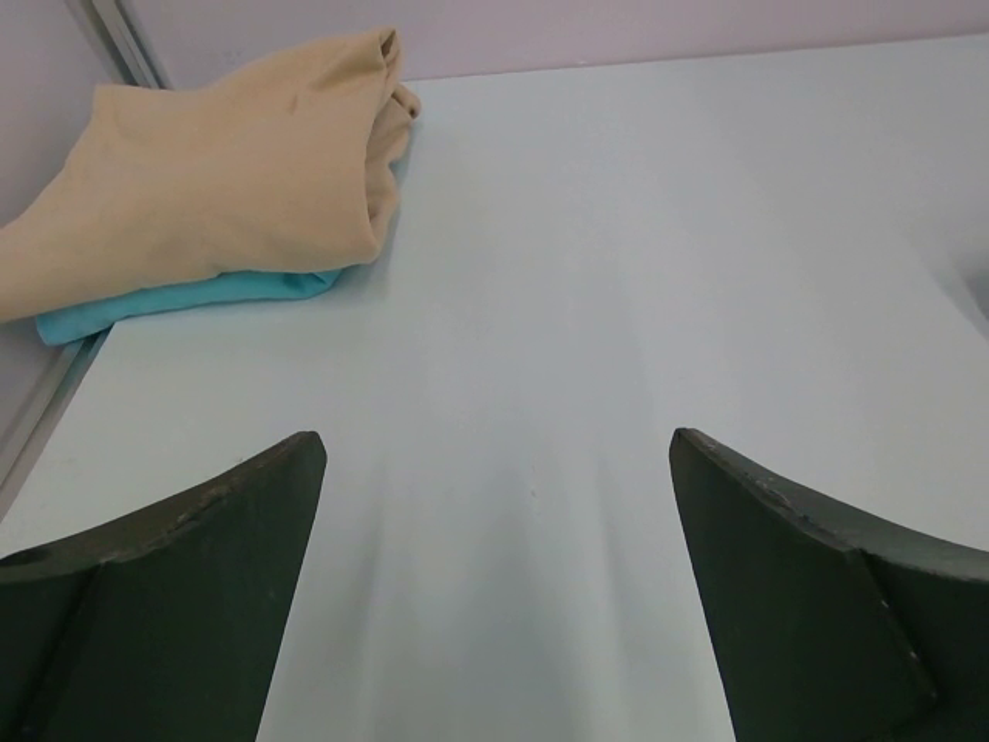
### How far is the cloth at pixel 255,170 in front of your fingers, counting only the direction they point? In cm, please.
18.0 centimetres.

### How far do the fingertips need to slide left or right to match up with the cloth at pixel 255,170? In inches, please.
Left 4.5 inches.

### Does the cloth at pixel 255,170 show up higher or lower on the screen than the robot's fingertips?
Higher.

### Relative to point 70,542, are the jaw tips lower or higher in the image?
Higher.

